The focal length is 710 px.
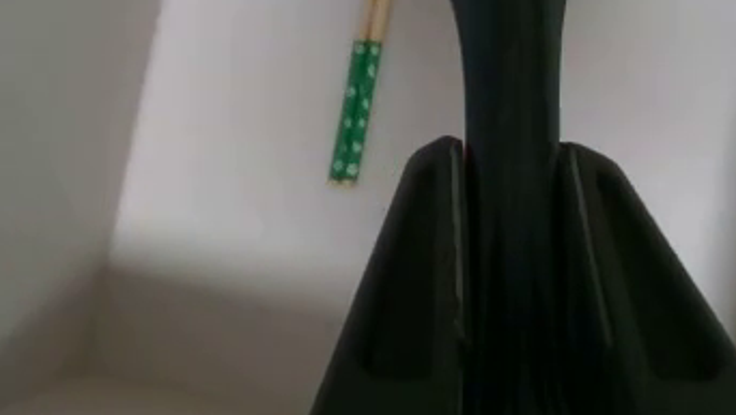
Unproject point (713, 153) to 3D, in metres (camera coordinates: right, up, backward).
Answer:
(0.154, 0.024, -0.297)

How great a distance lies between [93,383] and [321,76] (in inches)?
7.17

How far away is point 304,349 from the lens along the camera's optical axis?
0.35 m

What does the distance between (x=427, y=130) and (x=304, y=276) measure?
3.66 inches

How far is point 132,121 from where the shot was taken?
0.36m

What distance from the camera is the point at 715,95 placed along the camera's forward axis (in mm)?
295

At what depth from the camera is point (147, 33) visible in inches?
13.60

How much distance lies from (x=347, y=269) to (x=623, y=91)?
15.3 cm

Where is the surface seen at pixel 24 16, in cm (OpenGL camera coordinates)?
(-12.0, 6.9, -26.5)

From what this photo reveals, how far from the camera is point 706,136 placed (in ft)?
0.97

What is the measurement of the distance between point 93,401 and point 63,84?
142 millimetres

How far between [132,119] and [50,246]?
0.234 feet

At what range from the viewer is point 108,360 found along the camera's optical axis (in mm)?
376

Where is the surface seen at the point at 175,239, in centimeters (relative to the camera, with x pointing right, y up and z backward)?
(-9.3, -1.5, -36.3)

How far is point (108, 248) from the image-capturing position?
0.37 metres

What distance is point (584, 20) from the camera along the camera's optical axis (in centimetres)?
30.7

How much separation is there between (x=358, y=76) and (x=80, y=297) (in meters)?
0.17

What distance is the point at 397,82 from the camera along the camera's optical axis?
1.068 feet
